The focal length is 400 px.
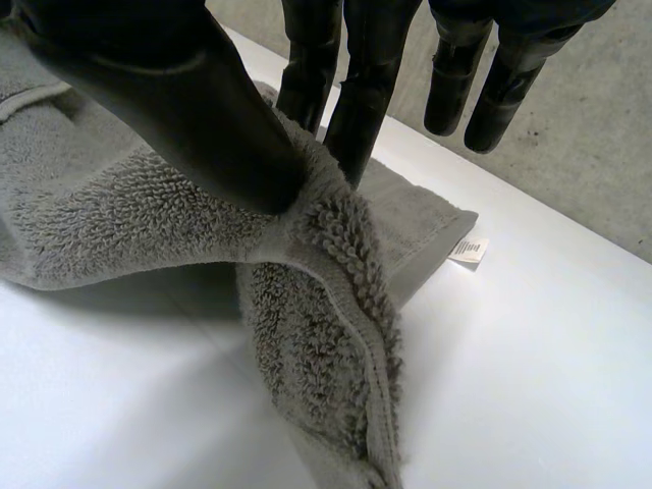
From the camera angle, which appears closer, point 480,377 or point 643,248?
point 480,377

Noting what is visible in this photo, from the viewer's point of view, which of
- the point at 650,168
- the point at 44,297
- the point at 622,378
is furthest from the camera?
the point at 650,168

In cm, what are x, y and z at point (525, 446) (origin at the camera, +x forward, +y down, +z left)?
(27.4, 14.2, -14.0)

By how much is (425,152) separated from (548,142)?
0.551ft

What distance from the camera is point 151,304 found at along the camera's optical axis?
255 mm

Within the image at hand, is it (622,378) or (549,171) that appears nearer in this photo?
(622,378)

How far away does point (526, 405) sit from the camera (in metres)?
0.30

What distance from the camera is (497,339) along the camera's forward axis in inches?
13.22

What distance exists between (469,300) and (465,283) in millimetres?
20

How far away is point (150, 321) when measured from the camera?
0.812 ft

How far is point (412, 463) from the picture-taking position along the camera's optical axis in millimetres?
246

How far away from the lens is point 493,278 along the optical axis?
1.292ft

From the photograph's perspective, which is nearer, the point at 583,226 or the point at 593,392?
the point at 593,392

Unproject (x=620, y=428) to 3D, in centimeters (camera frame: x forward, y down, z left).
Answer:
(30.4, 14.3, -22.8)

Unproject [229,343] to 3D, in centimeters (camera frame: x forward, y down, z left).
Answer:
(25.0, 6.4, 5.8)

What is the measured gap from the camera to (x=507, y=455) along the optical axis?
0.871ft

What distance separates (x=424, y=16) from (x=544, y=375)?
1.747 ft

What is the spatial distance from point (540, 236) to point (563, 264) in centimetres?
4.7

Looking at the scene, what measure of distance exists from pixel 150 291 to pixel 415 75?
546mm

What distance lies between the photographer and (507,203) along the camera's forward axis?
0.54 m

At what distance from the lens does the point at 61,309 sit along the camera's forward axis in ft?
0.78

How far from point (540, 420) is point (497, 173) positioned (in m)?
0.40

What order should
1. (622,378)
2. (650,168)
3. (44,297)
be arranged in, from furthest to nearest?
(650,168)
(622,378)
(44,297)
